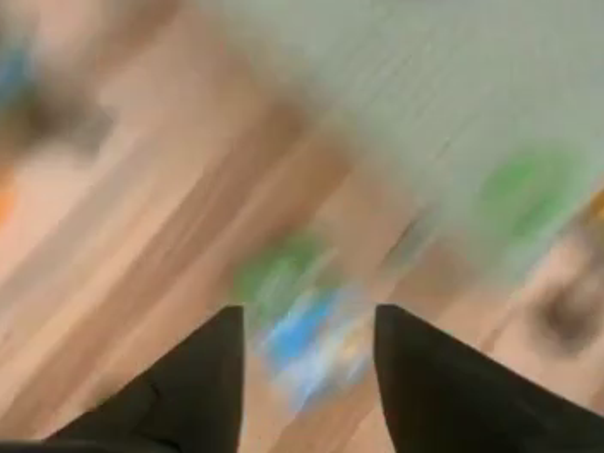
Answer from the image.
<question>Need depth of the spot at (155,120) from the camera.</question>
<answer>Roughly 0.387 meters from the viewpoint.</answer>
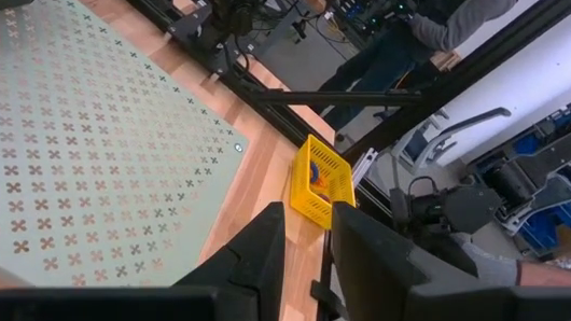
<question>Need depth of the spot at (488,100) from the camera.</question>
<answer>Roughly 3.493 meters from the viewpoint.</answer>
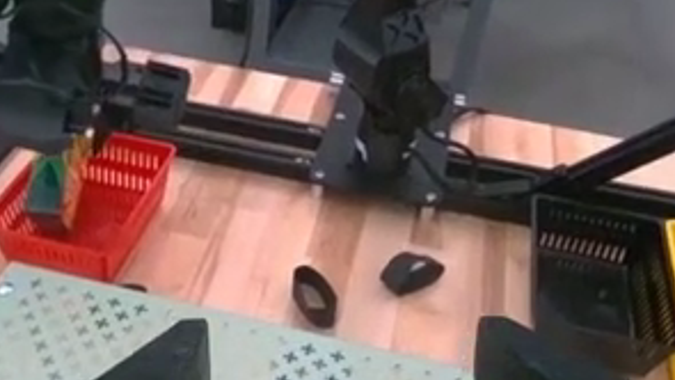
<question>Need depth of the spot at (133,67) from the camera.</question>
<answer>Roughly 0.540 meters from the viewpoint.</answer>
